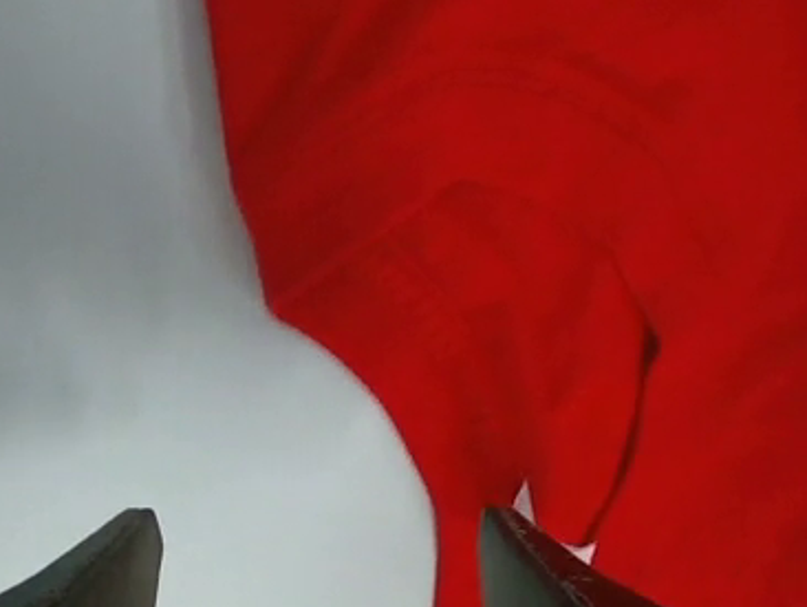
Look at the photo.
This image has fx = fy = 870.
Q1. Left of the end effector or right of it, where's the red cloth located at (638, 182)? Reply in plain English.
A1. The lateral correction needed for the red cloth located at (638, 182) is to the right.

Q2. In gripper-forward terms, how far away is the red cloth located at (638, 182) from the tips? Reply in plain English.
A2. The forward offset of the red cloth located at (638, 182) from the gripper's fingertips along the tool axis is 70 millimeters.

